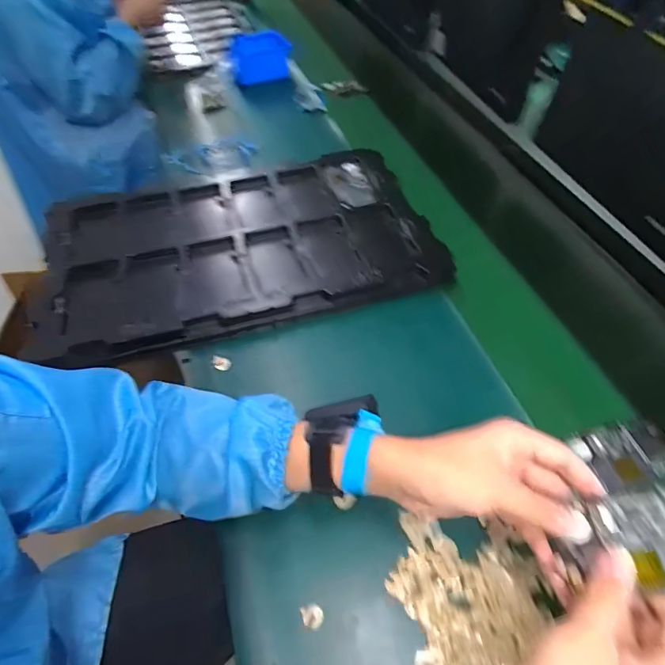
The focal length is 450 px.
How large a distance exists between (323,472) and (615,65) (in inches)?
26.05

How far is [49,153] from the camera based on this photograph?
902mm

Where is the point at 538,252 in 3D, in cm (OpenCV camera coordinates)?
(41.1, -16.0, 88.9)

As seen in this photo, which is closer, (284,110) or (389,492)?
(389,492)

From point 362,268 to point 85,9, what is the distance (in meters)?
0.634

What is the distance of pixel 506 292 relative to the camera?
0.799 meters

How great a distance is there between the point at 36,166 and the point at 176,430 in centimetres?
84.2

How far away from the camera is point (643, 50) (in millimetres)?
564

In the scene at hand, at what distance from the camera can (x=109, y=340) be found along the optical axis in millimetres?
510

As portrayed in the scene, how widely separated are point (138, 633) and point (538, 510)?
0.476 m

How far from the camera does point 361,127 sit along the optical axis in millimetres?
911

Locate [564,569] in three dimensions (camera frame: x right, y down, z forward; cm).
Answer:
(17.0, 17.4, 32.7)

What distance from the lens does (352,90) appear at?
90.8 centimetres

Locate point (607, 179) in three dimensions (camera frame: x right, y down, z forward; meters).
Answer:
(0.413, -0.230, 0.670)

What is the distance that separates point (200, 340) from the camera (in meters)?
0.544

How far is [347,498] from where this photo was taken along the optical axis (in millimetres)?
446

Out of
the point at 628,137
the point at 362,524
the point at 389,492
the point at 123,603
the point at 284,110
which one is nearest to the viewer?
the point at 389,492

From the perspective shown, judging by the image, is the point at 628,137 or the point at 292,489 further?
the point at 628,137

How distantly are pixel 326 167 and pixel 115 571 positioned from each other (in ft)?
2.088

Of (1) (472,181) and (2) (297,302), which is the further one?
(1) (472,181)

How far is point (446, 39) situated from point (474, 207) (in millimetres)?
353

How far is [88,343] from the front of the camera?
1.660ft

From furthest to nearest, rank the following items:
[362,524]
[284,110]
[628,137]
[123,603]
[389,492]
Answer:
1. [284,110]
2. [628,137]
3. [123,603]
4. [362,524]
5. [389,492]
